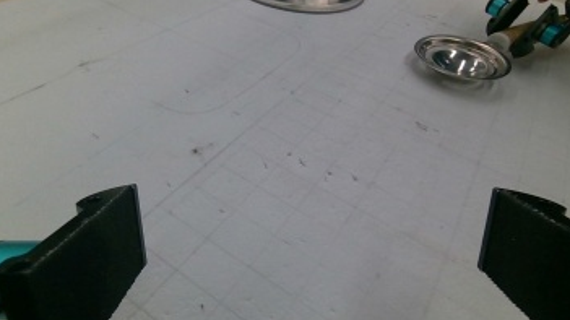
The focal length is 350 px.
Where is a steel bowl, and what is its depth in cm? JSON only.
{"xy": [462, 57], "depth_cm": 29.4}
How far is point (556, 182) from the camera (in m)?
0.210
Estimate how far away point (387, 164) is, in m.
0.204
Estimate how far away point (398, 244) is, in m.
0.167
